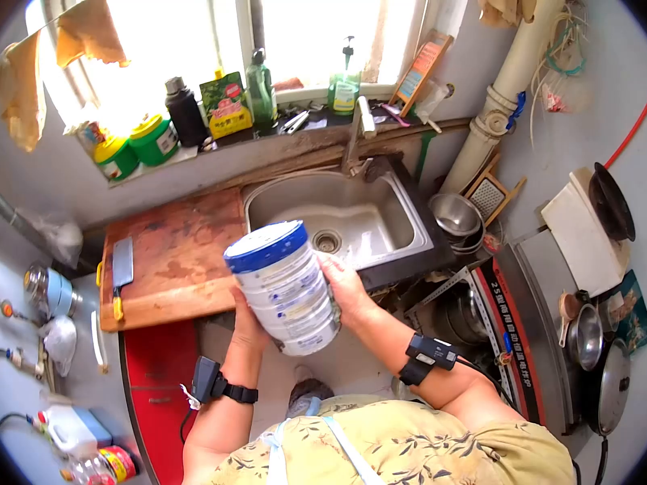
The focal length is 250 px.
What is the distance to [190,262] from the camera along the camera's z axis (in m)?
0.643

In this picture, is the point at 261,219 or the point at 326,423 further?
the point at 261,219

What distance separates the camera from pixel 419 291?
4.094ft

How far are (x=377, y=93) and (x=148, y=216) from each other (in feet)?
3.053

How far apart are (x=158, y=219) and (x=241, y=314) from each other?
57.0 cm

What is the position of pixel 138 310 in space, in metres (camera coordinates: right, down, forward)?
(-0.529, 0.195, 0.547)

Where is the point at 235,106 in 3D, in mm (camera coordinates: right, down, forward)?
(-257, -393, 609)

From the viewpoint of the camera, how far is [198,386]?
27.5 centimetres

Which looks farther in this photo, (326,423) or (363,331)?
(363,331)

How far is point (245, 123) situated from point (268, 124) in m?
0.070

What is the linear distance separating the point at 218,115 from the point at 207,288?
0.495m

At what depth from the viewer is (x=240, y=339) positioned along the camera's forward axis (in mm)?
358

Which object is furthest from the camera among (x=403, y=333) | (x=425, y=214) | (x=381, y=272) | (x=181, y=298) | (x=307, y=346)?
(x=425, y=214)

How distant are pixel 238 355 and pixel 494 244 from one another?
1078mm

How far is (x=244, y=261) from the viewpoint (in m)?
0.310

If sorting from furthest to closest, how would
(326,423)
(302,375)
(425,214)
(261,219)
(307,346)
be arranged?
1. (302,375)
2. (261,219)
3. (425,214)
4. (307,346)
5. (326,423)

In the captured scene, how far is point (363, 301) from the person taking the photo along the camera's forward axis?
35.9 centimetres

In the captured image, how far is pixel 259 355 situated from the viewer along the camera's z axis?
374 millimetres

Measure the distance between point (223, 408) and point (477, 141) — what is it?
45.04 inches

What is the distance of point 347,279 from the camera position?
37.4 centimetres

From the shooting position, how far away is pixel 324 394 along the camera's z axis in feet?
3.326

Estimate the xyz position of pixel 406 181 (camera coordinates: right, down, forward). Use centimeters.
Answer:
(33.0, -24.3, 92.7)
